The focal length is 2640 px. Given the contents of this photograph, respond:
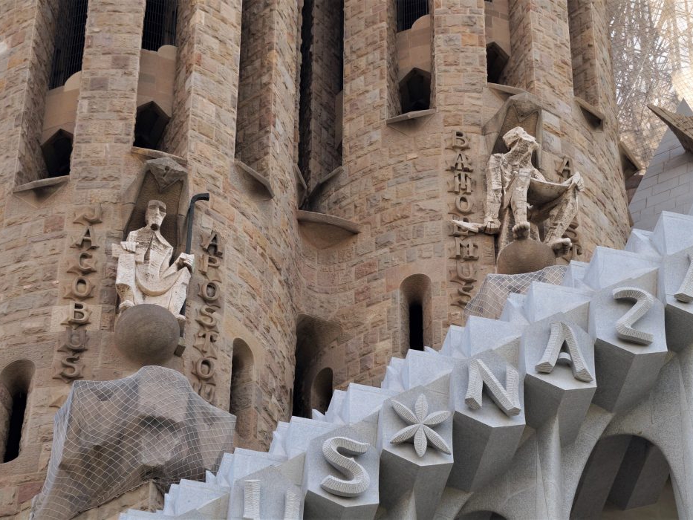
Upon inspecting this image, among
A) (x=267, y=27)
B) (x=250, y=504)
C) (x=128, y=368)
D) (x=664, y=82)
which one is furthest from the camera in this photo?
(x=664, y=82)

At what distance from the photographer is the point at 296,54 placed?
3281cm

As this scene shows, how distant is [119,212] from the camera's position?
2834cm

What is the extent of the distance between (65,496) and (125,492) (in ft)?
2.16

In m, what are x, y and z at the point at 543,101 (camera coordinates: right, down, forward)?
(2.40, -1.93, 32.25)

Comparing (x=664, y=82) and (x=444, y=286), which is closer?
(x=444, y=286)

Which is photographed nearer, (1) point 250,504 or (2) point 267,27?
(1) point 250,504

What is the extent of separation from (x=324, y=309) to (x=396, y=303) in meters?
1.05

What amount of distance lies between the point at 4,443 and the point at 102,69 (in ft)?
17.1

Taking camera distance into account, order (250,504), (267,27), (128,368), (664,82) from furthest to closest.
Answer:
(664,82), (267,27), (128,368), (250,504)

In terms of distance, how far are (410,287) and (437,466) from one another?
7417mm

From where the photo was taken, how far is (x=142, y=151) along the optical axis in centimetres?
2906

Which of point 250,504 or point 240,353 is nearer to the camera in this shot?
point 250,504

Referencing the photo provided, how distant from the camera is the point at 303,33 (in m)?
35.2

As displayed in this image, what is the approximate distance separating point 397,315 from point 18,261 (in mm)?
4525

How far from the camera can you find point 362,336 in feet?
99.1

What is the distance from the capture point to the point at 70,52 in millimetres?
31543

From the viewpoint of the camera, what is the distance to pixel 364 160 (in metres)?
32.0

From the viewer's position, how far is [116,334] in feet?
87.9

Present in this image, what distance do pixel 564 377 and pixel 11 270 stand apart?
22.8ft

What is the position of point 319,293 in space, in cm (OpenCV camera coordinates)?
(-31, 39, 3092)

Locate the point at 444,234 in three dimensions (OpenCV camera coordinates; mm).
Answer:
(1132, -296, 30548)

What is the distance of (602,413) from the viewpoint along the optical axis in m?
24.3
